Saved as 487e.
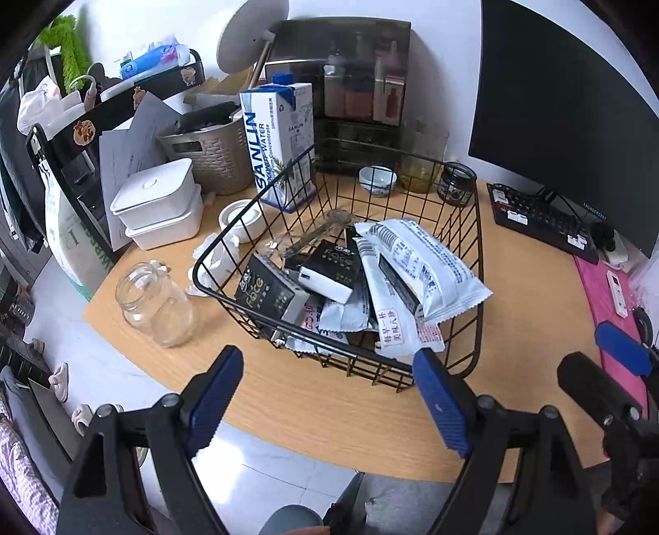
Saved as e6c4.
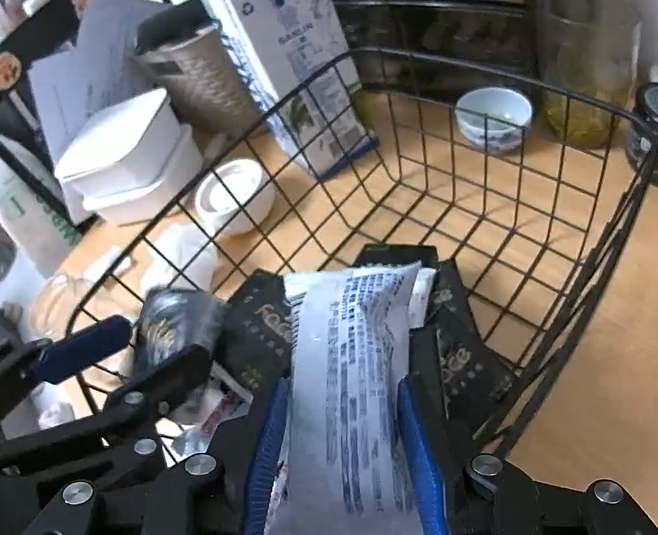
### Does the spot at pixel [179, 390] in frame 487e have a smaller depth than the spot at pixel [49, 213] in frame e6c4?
Yes

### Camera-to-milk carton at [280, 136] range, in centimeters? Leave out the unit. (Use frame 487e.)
29

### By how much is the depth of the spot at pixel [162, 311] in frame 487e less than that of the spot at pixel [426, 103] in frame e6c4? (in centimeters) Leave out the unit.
17

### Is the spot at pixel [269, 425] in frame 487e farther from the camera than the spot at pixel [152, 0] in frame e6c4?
No

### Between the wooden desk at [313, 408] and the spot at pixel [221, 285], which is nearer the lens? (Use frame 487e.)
wooden desk at [313, 408]

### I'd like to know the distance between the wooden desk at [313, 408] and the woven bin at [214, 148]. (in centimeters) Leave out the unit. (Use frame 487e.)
40

